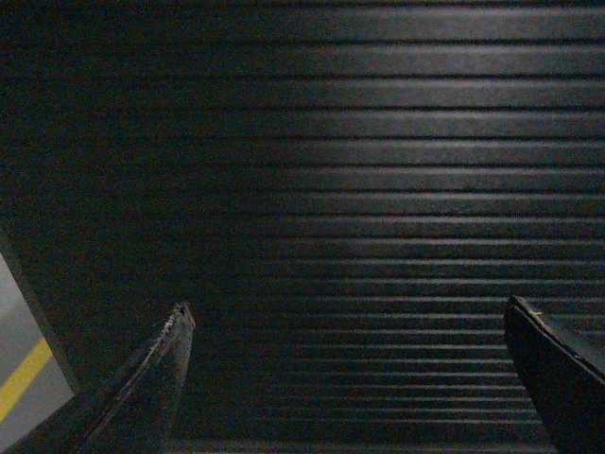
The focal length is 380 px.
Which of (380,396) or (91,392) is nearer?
(91,392)

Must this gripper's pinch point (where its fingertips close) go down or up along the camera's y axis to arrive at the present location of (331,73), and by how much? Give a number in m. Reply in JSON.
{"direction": "up", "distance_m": 0.138}

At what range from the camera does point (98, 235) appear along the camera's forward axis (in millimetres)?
338

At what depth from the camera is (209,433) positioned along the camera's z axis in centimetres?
48.4

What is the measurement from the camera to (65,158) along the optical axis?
30.3 cm

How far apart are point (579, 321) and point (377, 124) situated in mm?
267

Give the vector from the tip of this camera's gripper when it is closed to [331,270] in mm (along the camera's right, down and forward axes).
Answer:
(10, 9, 254)

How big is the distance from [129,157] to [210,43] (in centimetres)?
11.2

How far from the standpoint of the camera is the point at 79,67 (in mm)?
271

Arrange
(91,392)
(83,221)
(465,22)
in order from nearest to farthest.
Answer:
(91,392) < (465,22) < (83,221)

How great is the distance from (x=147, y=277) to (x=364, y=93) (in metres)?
0.251

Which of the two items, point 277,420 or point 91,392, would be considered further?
point 277,420

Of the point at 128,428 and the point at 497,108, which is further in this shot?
the point at 497,108

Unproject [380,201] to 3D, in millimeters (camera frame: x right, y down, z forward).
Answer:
(58, -29, 321)

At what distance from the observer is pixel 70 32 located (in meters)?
0.259

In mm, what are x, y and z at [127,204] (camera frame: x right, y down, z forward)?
(-156, -26, 323)

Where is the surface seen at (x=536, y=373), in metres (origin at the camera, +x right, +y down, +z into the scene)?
(0.051, 0.031, 0.085)

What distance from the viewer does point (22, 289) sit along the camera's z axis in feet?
1.171

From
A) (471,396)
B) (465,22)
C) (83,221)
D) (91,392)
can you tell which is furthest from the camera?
(471,396)

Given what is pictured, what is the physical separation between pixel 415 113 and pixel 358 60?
0.058 meters

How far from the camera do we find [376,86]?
0.901ft

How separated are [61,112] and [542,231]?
40.2 centimetres

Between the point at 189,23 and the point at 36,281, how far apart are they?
275 millimetres

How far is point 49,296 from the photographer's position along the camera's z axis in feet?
1.195

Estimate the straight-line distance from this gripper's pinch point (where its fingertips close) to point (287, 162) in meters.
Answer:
0.220

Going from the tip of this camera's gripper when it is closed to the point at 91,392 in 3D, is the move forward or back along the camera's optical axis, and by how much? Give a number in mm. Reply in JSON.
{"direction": "back", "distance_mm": 30}

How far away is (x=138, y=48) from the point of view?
0.264 metres
